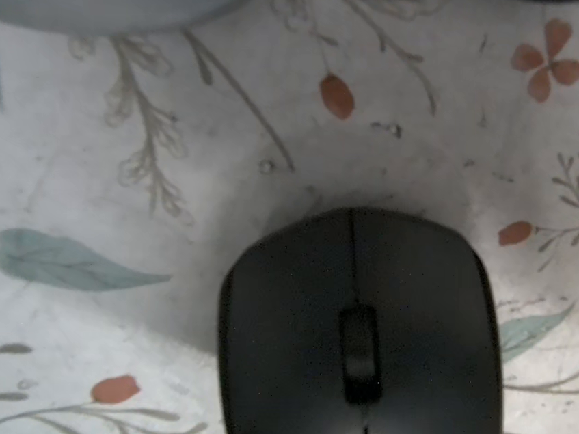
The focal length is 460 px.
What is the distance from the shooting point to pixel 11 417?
0.411 ft

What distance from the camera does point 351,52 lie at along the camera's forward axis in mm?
83

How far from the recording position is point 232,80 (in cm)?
8.8

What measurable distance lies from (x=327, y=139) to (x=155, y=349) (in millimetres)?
60

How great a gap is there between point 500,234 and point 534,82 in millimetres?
32

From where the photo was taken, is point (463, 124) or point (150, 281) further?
point (150, 281)

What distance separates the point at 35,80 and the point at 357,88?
5.4 cm

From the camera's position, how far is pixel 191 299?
108 millimetres

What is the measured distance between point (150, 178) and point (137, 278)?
0.022 m

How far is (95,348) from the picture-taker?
0.115m

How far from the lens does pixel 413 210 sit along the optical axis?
0.095m

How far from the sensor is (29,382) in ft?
0.395

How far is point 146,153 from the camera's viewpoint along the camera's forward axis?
95mm

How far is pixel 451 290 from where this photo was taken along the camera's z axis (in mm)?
82

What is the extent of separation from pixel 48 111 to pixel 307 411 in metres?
0.067

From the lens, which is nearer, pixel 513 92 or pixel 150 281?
pixel 513 92

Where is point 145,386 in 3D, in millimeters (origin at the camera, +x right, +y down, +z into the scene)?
(-31, 37, 119)

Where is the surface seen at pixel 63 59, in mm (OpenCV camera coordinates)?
(-36, -25, 90)

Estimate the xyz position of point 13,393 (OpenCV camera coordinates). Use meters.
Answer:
(-0.059, 0.037, 0.122)

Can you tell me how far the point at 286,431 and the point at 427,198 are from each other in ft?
0.164
